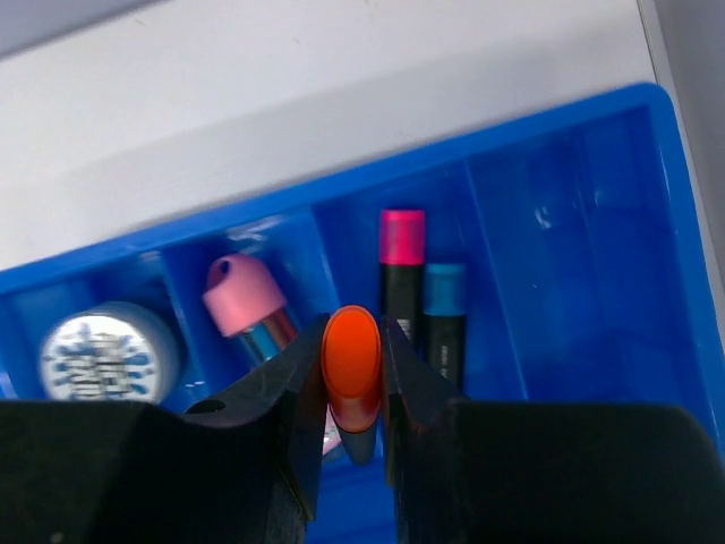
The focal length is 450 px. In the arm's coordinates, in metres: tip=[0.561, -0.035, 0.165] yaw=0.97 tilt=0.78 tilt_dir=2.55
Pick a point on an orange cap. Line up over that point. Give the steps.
Orange cap: at (351, 340)
Where the gripper would land: (354, 325)
Offset right in the picture ≈ 0.001 m
Offset up in the picture ≈ 0.003 m
Picture right, in the arm's axes = (cos(yaw), sin(yaw)) = (cos(0.97), sin(0.97)) = (0.565, 0.825)
Picture up, in the arm's axes = (-sin(yaw), cos(yaw)) = (-0.825, 0.565)
Move = offset right × picture right + offset up × picture up = 0.001 × (0.565, 0.825) + 0.003 × (-0.825, 0.565) = (-0.002, 0.003) m
Goal = tip + move = (0.561, -0.035) + (-0.002, 0.003) = (0.559, -0.032) m
Distance to move = √((-0.002)² + 0.003²) = 0.004 m
Already lined up (within 0.02 m)? 0.004 < 0.02, so yes
